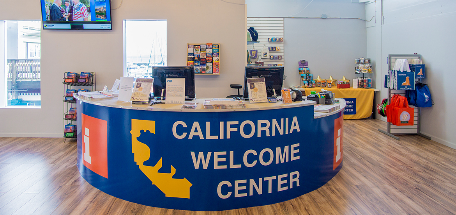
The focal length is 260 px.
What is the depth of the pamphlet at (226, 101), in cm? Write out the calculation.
Endpoints: (210, 101), (238, 101)
Actual span ~ 27.0 cm
Span in the image = 238 - 210 = 28 px
Depth = focal length * actual span / span in the image = 260 * 27.0 / 28 = 250.7 cm
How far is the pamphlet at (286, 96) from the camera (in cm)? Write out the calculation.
Endpoints: (285, 88), (287, 103)
Actual span ~ 15.6 cm
Span in the image = sqrt((287 - 285)**2 + (103 - 88)**2) = 15 px
Depth = focal length * actual span / span in the image = 260 * 15.6 / 15 = 270.4 cm
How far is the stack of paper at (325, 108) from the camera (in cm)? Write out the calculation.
Endpoints: (314, 108), (339, 108)
Actual span ~ 29.9 cm
Span in the image = 339 - 314 = 25 px
Depth = focal length * actual span / span in the image = 260 * 29.9 / 25 = 311.0 cm
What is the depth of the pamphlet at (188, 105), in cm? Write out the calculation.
Endpoints: (181, 108), (198, 102)
Actual span ~ 17.3 cm
Span in the image = sqrt((198 - 181)**2 + (108 - 102)**2) = 18 px
Depth = focal length * actual span / span in the image = 260 * 17.3 / 18 = 249.9 cm
